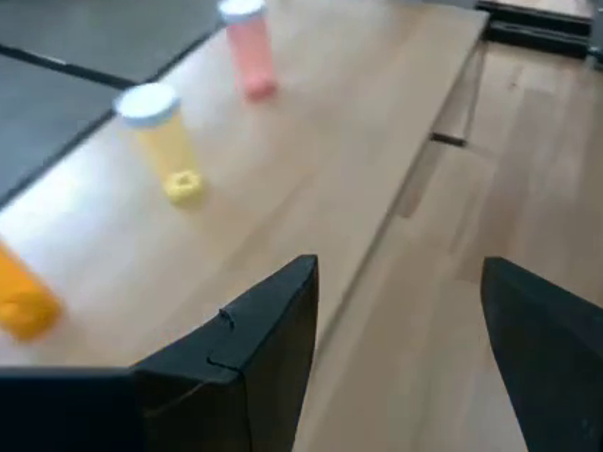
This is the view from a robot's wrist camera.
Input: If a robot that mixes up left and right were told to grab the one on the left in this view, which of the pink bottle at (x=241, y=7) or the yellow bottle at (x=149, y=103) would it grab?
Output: The pink bottle
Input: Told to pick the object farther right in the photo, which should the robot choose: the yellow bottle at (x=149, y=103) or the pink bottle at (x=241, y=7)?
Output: The pink bottle
